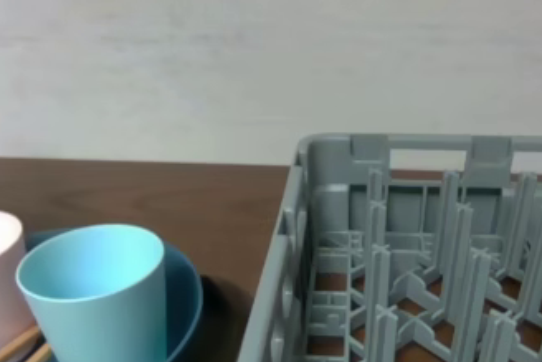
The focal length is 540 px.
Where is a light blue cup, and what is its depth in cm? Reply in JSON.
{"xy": [90, 276], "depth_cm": 31.6}
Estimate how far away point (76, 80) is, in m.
0.597
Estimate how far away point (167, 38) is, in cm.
56.3
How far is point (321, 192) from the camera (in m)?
0.342
